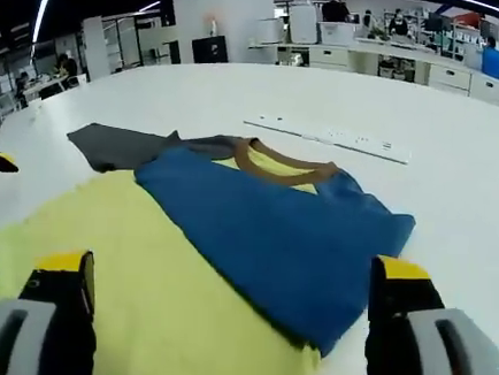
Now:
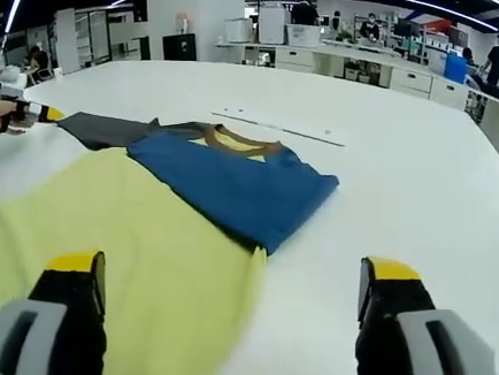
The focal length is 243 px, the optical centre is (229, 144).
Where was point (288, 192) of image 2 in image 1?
[350, 245]
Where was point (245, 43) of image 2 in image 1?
[277, 43]
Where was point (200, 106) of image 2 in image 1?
[232, 114]
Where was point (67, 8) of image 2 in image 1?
[94, 16]
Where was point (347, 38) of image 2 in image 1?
[379, 35]
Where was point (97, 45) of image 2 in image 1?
[127, 51]
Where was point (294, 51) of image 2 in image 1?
[329, 50]
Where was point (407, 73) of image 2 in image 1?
[445, 69]
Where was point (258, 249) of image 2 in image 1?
[308, 348]
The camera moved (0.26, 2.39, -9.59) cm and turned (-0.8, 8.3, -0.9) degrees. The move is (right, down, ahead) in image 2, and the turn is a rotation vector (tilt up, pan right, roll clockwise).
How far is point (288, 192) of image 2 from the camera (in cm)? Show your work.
Same point in image 1: (350, 245)
Lens distortion: too large to triangulate
Depth ≈ 27.6 cm
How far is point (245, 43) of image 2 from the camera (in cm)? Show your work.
Same point in image 1: (277, 43)
Lens distortion: too large to triangulate
Depth ≈ 249.5 cm
